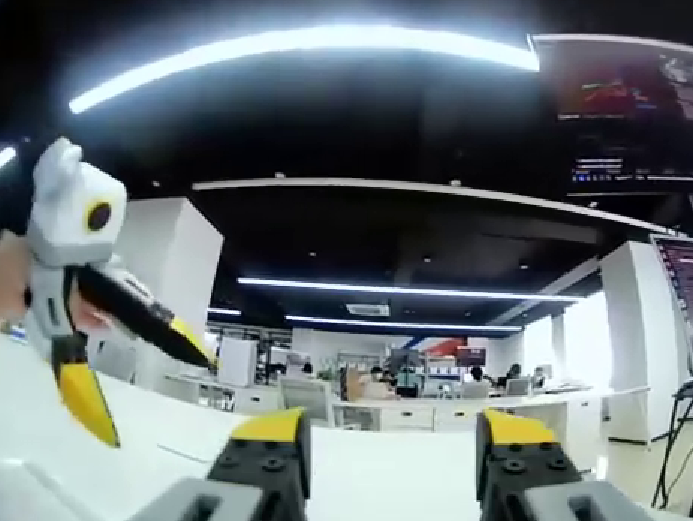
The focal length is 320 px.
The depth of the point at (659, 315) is 8.0 ft.
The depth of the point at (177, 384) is 9.1 ft.
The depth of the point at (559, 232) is 11.0 ft.
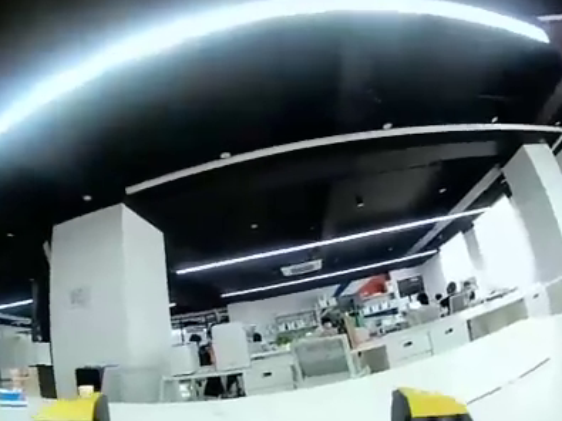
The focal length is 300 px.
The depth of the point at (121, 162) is 8.8 ft.
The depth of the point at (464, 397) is 1.3 ft.
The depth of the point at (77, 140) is 7.3 ft.
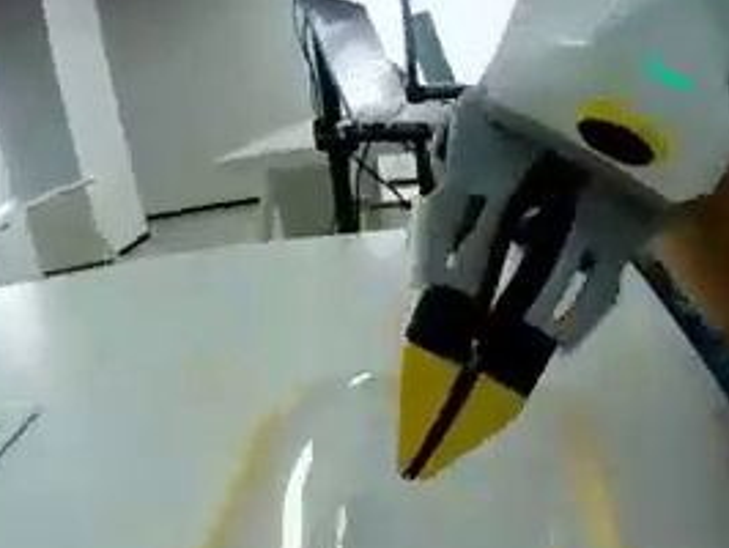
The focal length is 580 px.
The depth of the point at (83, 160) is 13.4 ft.
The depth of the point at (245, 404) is 1.6 ft.
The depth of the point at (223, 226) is 16.1 ft.
